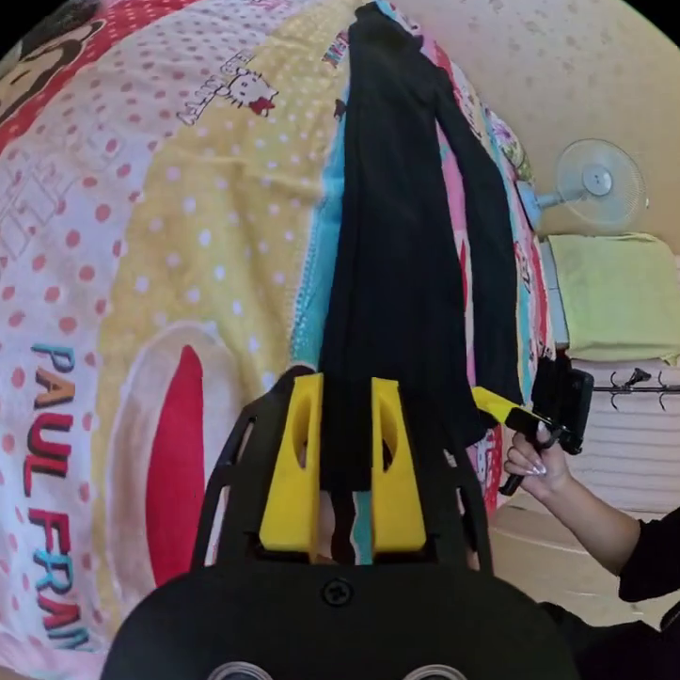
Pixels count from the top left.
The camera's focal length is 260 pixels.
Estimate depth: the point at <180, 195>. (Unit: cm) approx. 12.9 centimetres
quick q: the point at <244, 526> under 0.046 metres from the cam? no
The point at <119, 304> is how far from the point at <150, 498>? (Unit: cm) approx. 9.6 centimetres
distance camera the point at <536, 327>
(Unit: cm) approx. 81.9 centimetres
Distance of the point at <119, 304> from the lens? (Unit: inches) approx. 4.2 inches
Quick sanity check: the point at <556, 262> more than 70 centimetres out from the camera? yes
